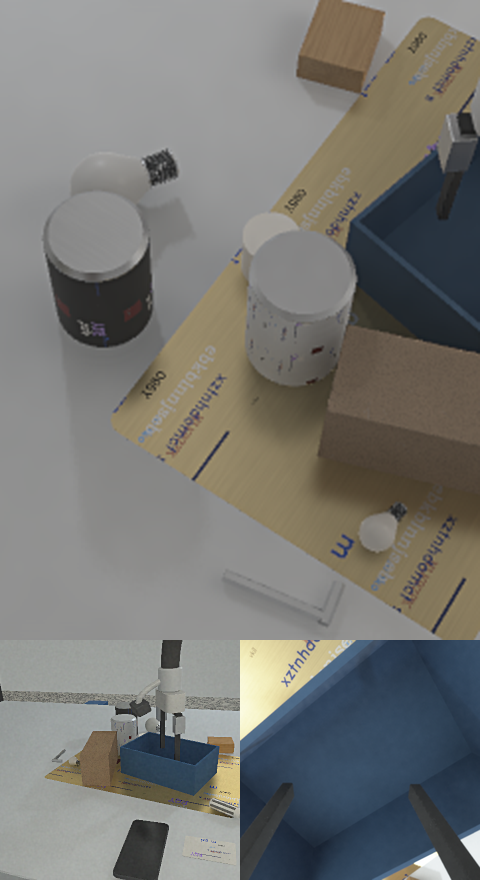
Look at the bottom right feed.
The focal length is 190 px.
Question: Guess how far the bin at pixel 368,761 is from the lens. (in cm)
Answer: About 17.9 cm.

Question: Is it the case that the spot at pixel 257,832 is closer to the camera than the spot at pixel 305,824? Write 1 for yes and 0 for no.
Answer: 1

Question: Could you figure out which of the spot at pixel 433,724 and the spot at pixel 302,807 is farther away?
Answer: Farther: the spot at pixel 302,807

Question: The spot at pixel 249,730 is less than 7 cm from camera, true? Write 1 for yes and 0 for no.
Answer: 0

Question: Distance of the spot at pixel 453,799 from the lens? (in cm)
Answer: 15.0 cm.

